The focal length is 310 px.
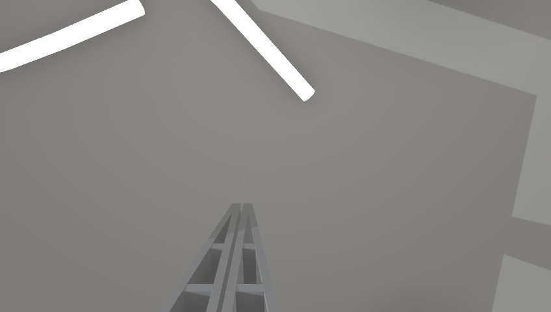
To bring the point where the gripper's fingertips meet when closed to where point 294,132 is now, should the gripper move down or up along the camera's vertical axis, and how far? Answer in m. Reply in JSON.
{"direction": "up", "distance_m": 0.033}

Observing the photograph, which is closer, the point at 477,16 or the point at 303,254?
the point at 477,16

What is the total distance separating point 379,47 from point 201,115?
0.084 metres

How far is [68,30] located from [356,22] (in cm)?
11.5

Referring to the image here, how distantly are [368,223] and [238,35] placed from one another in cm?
11.5

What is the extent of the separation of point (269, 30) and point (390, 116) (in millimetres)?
67

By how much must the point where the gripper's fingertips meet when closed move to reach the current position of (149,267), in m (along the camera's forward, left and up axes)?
(0.070, 0.061, -0.041)

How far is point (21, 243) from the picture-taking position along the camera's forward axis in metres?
0.165

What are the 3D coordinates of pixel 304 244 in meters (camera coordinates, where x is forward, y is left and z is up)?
(0.169, -0.016, -0.049)

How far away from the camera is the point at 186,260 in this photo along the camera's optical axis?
17.2cm

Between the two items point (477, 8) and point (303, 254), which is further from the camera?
point (303, 254)

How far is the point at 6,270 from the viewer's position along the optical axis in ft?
0.565

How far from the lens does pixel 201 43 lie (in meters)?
0.129

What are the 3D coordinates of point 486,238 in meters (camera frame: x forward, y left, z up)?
(0.170, -0.117, -0.046)

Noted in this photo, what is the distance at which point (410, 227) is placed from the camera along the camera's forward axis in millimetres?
166

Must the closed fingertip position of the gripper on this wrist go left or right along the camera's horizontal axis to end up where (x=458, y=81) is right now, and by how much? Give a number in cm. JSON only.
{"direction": "right", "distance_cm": 9.3}

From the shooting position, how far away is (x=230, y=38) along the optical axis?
12.8 centimetres

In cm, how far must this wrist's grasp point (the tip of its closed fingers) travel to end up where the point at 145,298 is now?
12.0

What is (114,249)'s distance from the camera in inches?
6.62

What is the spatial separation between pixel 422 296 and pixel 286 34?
0.170m

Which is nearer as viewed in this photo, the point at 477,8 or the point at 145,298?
the point at 477,8

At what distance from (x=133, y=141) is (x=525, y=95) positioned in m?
0.183

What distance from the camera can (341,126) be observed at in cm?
14.4

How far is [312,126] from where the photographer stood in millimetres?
143

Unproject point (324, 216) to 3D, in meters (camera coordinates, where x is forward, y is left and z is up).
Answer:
(0.162, -0.026, -0.032)
